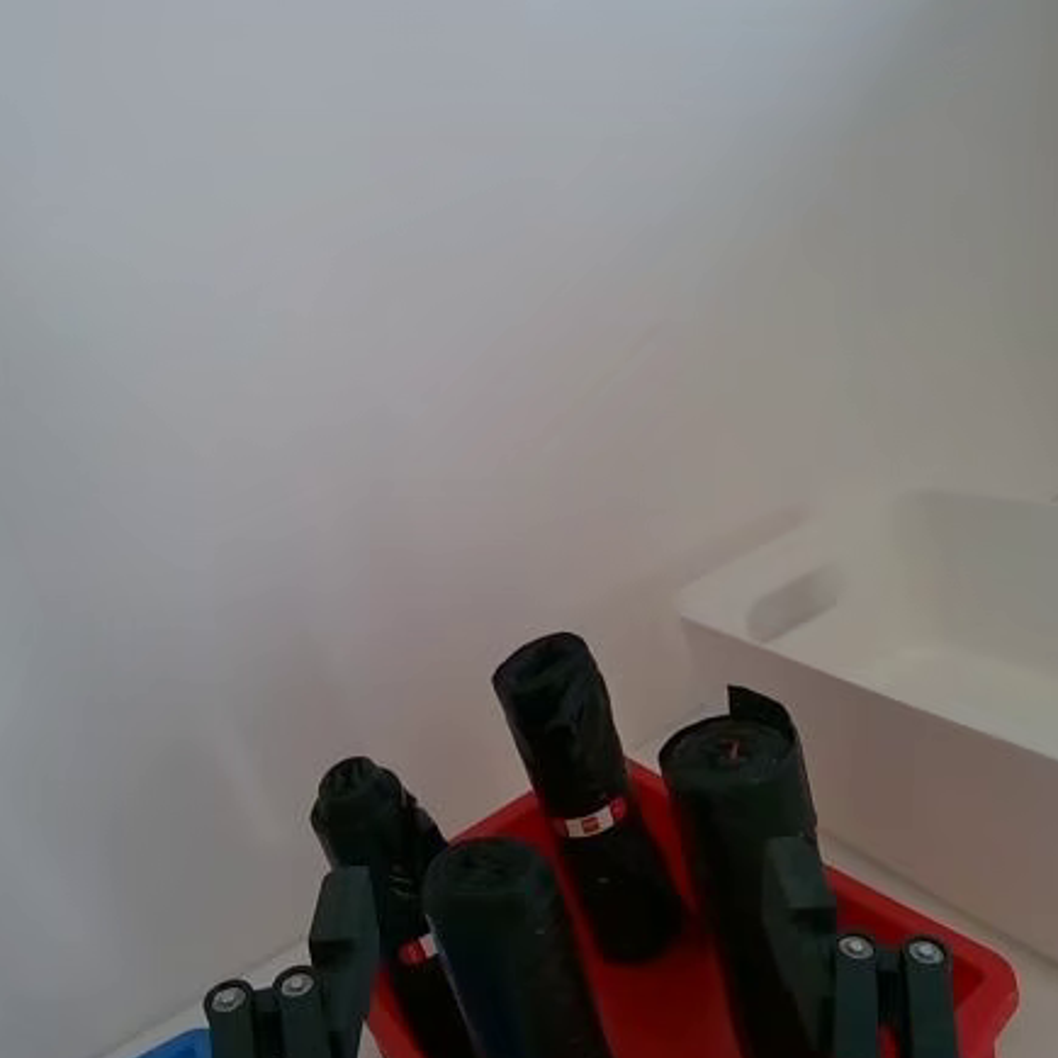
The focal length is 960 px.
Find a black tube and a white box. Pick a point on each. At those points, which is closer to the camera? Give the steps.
Black tube: pixel (550, 687), depth ≈ 39.5 cm
White box: pixel (1042, 694), depth ≈ 55.0 cm
Compare the depths: 39.5 < 55.0
Answer: black tube
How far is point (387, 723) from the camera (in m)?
0.544
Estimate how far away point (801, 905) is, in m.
0.161
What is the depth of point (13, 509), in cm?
43.8
